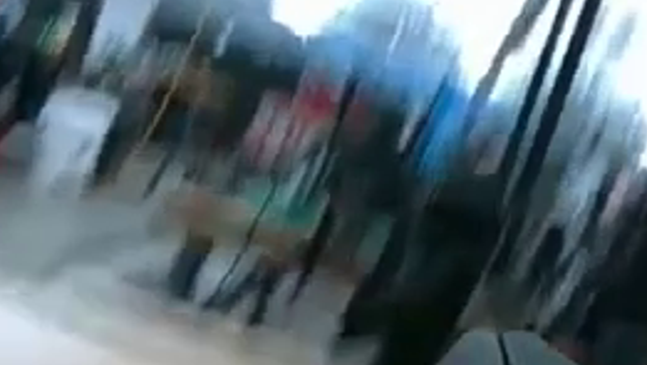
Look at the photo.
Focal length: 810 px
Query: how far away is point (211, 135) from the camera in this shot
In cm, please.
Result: About 467.9 cm.
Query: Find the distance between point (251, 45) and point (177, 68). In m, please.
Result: About 0.485 m.
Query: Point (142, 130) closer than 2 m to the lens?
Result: No.
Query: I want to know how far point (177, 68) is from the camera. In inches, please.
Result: About 186.5 in.
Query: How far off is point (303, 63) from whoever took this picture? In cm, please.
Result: About 440.2 cm.
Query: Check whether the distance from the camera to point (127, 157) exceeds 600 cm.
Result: No.
